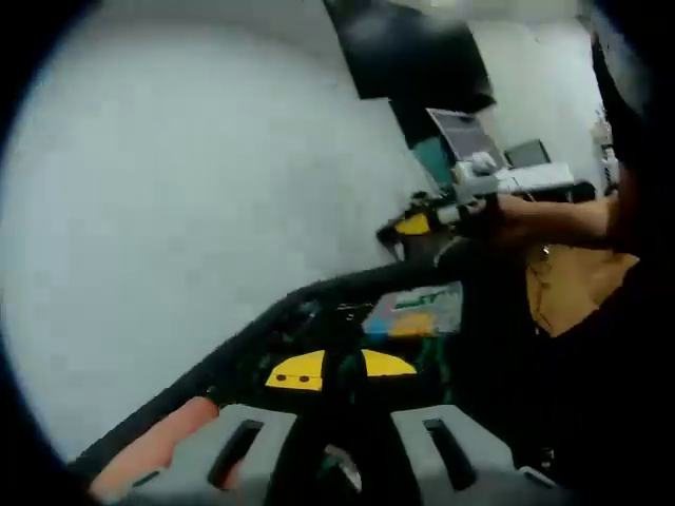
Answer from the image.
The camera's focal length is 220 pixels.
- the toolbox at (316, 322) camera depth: 381 mm
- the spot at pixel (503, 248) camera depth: 291 mm
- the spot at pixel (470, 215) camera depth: 290 mm
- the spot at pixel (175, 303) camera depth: 477 mm
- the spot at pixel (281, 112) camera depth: 956 mm
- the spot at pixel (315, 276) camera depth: 914 mm
